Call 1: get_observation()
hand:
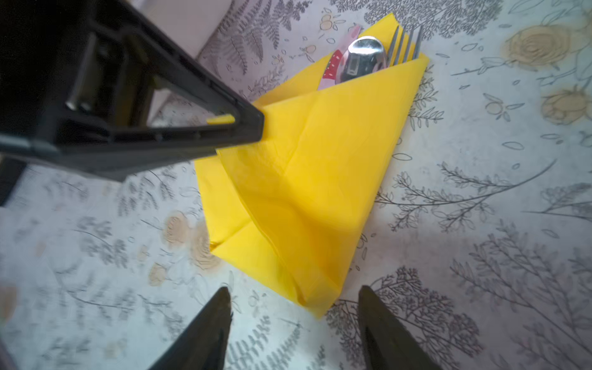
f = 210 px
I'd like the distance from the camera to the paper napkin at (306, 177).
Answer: 12.1 cm
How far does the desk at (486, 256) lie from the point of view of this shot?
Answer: 11.1 cm
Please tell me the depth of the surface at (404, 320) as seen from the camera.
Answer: 11.7 cm
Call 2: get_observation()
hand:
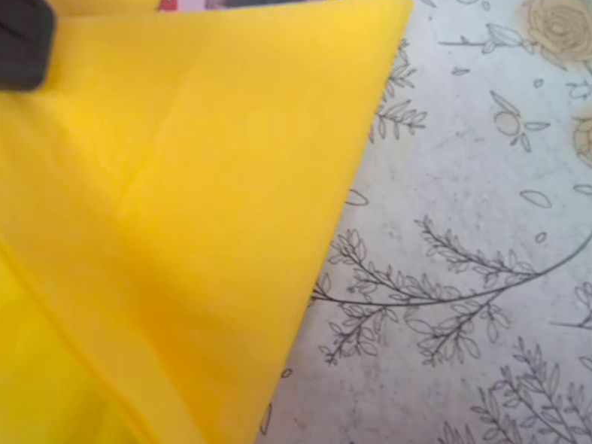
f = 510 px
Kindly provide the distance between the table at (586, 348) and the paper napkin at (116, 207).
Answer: 13.0 cm
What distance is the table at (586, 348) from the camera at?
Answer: 15.2 cm
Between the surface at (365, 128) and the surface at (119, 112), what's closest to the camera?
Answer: The surface at (119, 112)
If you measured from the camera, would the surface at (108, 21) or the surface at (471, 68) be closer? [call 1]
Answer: The surface at (108, 21)
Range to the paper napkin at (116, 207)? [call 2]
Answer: 9.7 cm
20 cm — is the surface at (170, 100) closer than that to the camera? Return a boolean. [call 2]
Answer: True
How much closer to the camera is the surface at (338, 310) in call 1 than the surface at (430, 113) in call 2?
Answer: 3.8 cm
